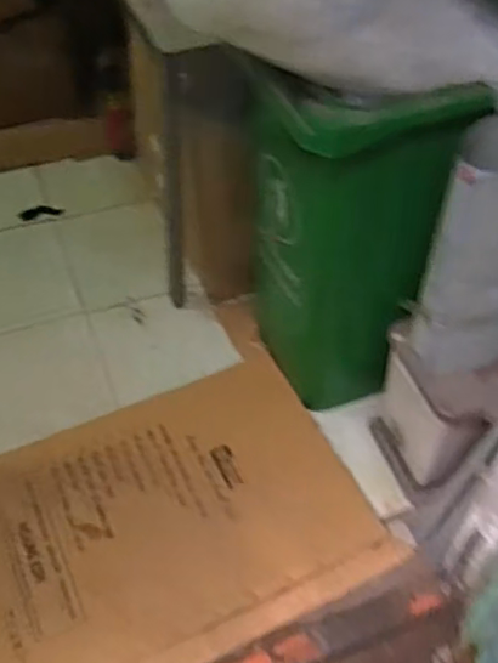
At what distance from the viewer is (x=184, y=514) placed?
156.5 cm

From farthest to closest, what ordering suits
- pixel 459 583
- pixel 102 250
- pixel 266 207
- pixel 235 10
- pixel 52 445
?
pixel 102 250, pixel 52 445, pixel 266 207, pixel 459 583, pixel 235 10

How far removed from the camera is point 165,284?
6.417 feet

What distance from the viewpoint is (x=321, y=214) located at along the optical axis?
1.343 m

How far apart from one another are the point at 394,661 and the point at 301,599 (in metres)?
0.207

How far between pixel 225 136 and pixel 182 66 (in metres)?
0.166

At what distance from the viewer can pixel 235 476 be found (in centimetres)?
162.6

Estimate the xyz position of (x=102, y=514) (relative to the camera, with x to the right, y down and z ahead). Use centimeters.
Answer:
(-30.1, 37.4, 155.4)

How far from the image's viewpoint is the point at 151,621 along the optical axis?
1432 mm

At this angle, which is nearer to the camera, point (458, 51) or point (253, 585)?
point (458, 51)

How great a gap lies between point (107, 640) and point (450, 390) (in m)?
0.781

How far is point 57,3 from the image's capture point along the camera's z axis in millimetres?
2342

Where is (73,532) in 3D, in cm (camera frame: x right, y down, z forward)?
(-35.5, 40.6, 153.2)

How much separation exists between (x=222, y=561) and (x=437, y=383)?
0.550 metres

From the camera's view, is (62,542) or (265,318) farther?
(265,318)

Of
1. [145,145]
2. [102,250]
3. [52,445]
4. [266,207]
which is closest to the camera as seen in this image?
[266,207]

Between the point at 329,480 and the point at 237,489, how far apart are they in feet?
0.657

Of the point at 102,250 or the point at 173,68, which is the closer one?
the point at 173,68

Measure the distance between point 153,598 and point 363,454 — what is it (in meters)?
0.542

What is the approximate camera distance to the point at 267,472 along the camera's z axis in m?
1.633

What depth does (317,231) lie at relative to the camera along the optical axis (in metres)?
1.377

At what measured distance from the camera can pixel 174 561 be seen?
4.940ft

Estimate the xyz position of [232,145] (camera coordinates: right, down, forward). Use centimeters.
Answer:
(-3.4, -38.2, 152.8)
